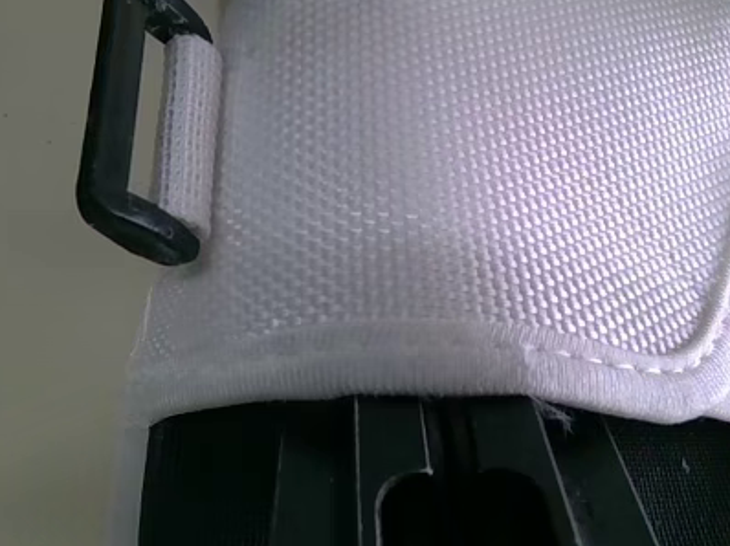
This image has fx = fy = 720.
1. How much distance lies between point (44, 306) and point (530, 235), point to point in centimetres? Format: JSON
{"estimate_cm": 8}
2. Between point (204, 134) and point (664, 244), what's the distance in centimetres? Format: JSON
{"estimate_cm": 6}
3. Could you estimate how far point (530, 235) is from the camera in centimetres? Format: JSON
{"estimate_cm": 8}
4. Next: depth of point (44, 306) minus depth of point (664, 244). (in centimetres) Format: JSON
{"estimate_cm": 3}
